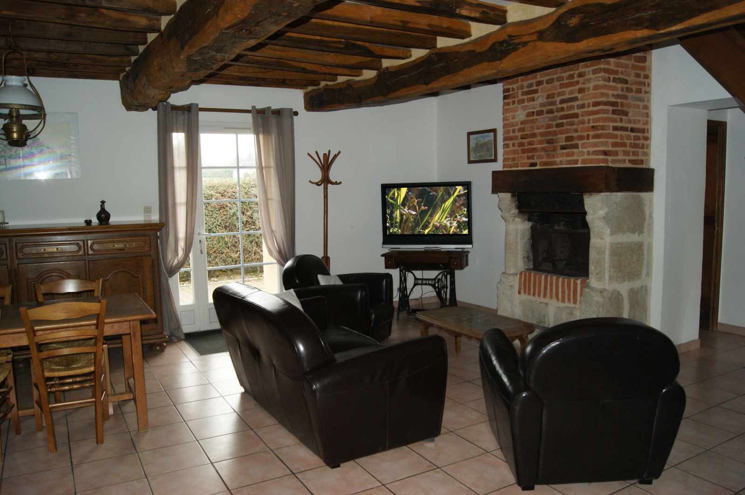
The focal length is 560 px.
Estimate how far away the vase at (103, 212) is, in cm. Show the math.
Edge pixels: (100, 201), (108, 224)
Real size ≈ 23.7 cm
Size in the image = √((108 − 100)² + (224 − 201)²) = 24 px
Distance = focal length × real size / size in the image = 560 × 23.7 / 24 = 553.0 cm
